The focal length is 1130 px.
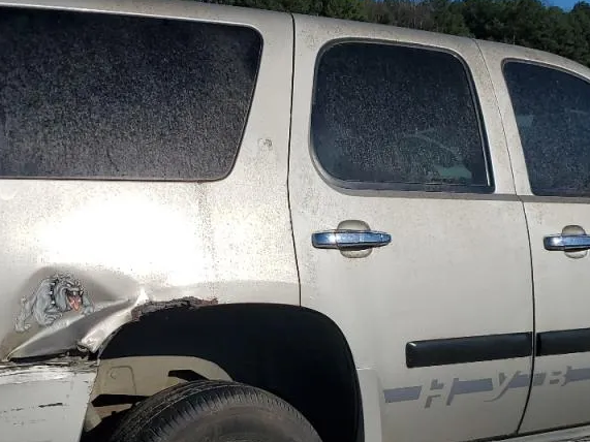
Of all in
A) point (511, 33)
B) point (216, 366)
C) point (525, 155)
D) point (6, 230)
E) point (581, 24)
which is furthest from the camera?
point (581, 24)

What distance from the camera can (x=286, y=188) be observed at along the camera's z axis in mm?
3446

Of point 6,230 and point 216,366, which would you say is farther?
point 216,366

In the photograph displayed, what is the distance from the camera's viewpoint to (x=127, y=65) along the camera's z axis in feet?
10.9

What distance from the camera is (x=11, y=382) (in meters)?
2.83

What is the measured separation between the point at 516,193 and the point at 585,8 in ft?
266

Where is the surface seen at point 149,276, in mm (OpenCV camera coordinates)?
(-404, 154, 3114)

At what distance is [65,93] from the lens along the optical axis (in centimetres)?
318

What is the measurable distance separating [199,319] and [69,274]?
1.68ft

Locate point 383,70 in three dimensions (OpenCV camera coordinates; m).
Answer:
(0.30, -0.51, 3.91)

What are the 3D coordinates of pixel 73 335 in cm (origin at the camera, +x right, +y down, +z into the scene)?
(-59, 30, 296)

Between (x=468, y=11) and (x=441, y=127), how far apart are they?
44.0 meters

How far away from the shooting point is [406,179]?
3.80 metres

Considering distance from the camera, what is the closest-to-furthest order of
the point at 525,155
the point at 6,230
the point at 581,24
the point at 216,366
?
the point at 6,230
the point at 216,366
the point at 525,155
the point at 581,24

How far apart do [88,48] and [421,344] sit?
1.40 m

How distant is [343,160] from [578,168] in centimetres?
117

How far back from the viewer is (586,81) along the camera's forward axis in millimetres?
4541

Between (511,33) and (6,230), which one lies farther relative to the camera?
(511,33)

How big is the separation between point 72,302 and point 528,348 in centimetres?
173

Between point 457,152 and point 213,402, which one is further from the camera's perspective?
point 457,152

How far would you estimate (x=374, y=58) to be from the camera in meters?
3.91

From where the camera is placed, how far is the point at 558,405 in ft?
13.6

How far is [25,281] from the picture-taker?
2.94 meters
